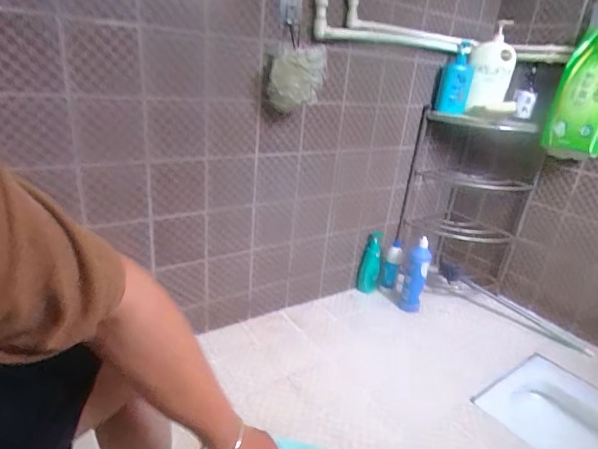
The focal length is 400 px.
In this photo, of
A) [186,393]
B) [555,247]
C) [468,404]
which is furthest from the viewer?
[555,247]

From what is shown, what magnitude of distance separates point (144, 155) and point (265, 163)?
13.32 inches

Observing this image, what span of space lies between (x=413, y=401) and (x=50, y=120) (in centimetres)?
111.1

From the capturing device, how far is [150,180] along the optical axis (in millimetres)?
974

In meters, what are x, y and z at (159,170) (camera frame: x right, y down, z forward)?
(-0.354, -0.137, 1.003)

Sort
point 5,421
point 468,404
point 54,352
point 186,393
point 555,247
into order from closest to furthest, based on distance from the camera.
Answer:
point 54,352 < point 186,393 < point 5,421 < point 468,404 < point 555,247

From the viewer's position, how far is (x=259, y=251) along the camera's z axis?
1.26 meters

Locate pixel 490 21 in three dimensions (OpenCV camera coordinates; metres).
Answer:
(0.570, -0.604, 1.174)

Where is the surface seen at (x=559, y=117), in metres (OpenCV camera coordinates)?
(0.770, -0.316, 1.166)

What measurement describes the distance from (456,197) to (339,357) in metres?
0.74

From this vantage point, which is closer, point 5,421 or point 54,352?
point 54,352

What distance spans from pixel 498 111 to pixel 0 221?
135.5 centimetres

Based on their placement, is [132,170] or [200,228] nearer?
[132,170]

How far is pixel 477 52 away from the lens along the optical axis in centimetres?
122.4

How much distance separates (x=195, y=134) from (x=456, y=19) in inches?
29.80

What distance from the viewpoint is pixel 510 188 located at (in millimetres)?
1384

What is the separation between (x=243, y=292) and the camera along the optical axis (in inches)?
50.31

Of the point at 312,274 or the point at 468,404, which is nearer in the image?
the point at 468,404

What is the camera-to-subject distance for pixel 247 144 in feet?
3.65

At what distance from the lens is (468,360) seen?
4.097 ft

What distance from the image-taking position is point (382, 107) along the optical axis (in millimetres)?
1261

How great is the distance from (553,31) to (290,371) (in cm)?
121.1

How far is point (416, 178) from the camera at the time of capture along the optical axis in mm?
1474
